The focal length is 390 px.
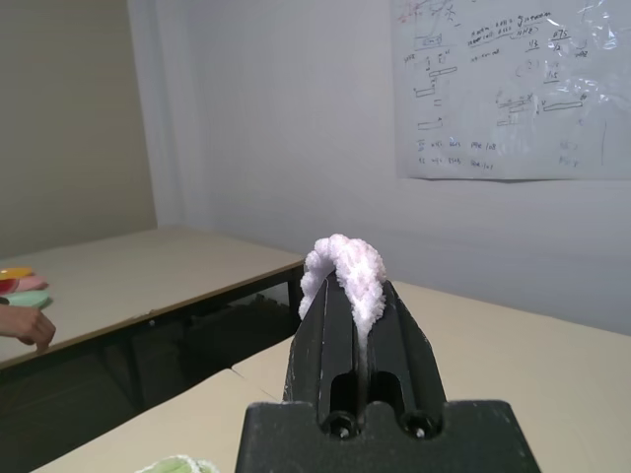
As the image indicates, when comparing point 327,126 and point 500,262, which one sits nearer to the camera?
point 500,262

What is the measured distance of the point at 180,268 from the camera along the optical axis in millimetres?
1307

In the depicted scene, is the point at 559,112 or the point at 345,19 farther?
the point at 345,19

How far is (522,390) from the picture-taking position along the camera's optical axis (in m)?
0.63

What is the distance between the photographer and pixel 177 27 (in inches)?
83.17

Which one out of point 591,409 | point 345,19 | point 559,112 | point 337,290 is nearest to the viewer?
point 337,290

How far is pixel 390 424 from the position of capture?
6.4 cm

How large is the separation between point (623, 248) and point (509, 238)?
0.27m

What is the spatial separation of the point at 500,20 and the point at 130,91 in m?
1.80

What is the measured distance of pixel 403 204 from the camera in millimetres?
1394

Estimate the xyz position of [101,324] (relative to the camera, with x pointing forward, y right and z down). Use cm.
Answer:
(93.6, -50.7, 21.3)

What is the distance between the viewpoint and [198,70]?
6.855 feet

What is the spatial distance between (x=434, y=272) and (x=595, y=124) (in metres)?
0.64

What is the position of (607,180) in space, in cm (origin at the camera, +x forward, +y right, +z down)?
(97.4, 75.5, -14.3)

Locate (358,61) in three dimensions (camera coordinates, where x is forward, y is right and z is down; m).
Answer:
(1.412, 0.176, -0.642)

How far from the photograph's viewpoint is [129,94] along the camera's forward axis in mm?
2067

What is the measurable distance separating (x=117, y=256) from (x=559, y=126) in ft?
5.03

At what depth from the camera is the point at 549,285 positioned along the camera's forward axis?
1117mm

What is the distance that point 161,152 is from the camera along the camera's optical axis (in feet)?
7.24

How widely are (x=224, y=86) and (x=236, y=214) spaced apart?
66.0 centimetres

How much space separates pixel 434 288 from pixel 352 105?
2.423ft

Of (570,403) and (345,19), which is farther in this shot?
(345,19)

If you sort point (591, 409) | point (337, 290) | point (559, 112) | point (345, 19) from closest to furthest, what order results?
point (337, 290)
point (591, 409)
point (559, 112)
point (345, 19)
